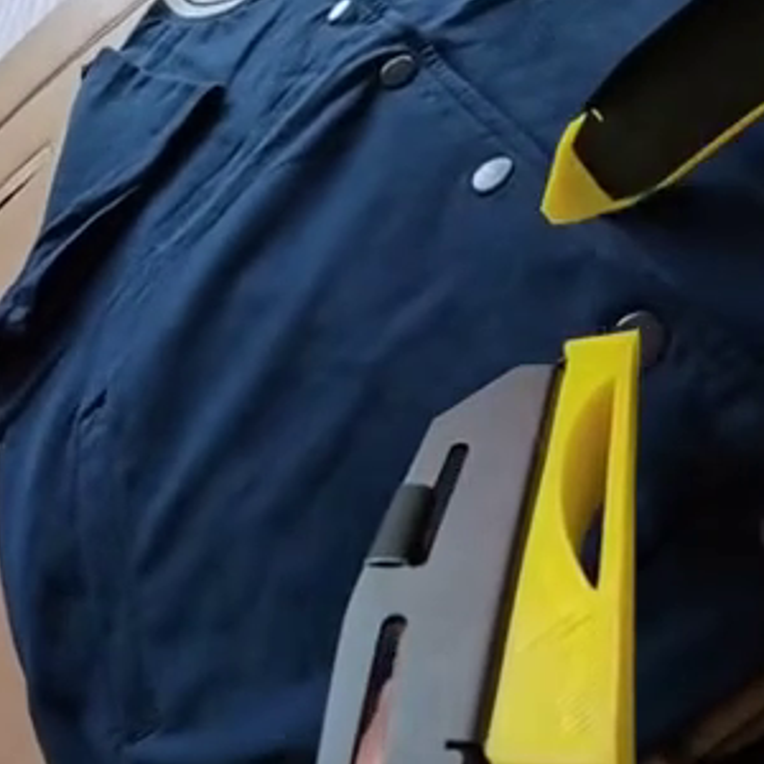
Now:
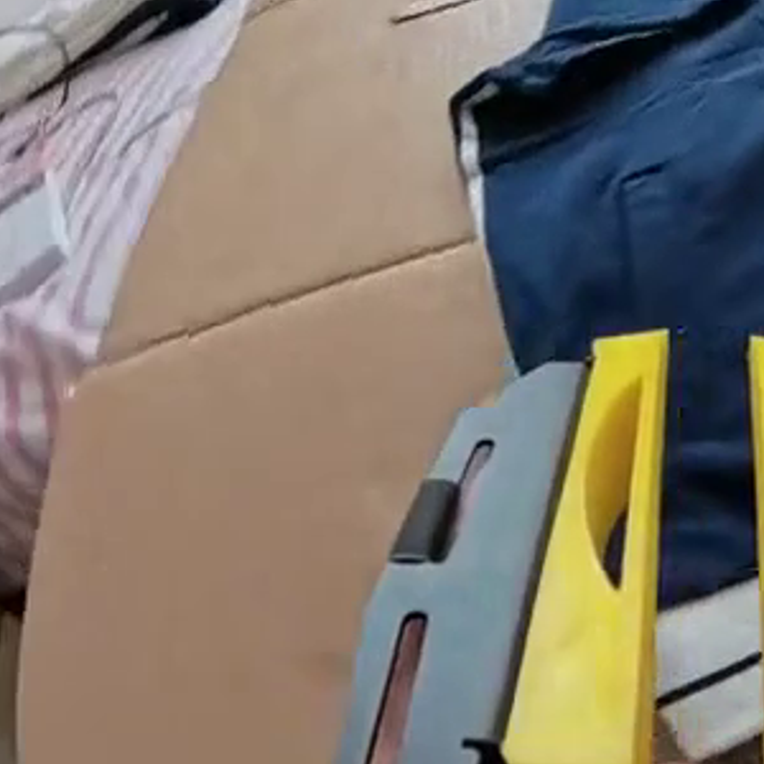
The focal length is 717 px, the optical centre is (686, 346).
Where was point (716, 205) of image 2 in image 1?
[138, 433]
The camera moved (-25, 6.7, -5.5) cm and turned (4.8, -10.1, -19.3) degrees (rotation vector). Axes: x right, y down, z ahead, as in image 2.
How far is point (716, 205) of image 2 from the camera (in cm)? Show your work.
Same point in image 1: (138, 433)
Lens distortion: too large to triangulate
Estimated depth ≈ 41.0 cm
